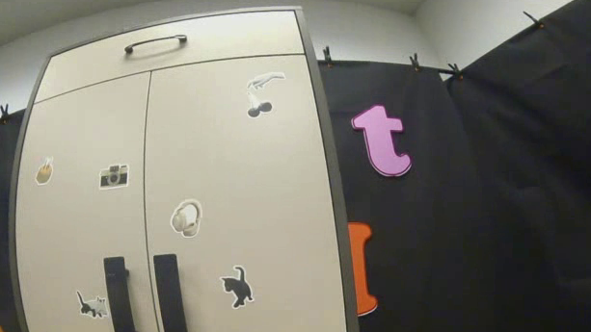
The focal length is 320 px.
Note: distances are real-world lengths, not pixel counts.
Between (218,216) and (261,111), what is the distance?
0.19 metres

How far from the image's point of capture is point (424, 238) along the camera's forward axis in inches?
34.47

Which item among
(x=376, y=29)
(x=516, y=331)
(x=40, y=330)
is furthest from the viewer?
(x=376, y=29)

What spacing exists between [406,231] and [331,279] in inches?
23.07

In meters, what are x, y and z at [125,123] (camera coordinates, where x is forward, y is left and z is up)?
(0.431, 0.260, 0.089)

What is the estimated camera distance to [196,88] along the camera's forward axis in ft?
1.52

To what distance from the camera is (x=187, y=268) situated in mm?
361

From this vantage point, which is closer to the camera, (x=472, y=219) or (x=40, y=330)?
(x=40, y=330)

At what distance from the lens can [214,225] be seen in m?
0.39

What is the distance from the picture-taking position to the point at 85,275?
1.120 ft

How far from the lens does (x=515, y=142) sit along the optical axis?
0.89 m

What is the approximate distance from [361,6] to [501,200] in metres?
1.62

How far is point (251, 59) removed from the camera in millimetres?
495

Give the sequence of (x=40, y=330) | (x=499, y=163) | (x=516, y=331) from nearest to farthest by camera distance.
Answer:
(x=40, y=330), (x=516, y=331), (x=499, y=163)

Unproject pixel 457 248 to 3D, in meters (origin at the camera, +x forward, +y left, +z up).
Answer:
(0.869, -0.531, -0.275)

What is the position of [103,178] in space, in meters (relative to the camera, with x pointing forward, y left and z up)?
(0.395, 0.281, -0.007)

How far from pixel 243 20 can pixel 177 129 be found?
0.29 metres

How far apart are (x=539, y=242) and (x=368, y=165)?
0.62 meters

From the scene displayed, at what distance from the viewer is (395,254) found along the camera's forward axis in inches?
33.29

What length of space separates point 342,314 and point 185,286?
0.702 ft

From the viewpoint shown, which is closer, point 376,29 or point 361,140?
point 361,140

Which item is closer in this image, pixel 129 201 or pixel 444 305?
pixel 129 201

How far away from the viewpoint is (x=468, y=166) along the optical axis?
3.314 feet
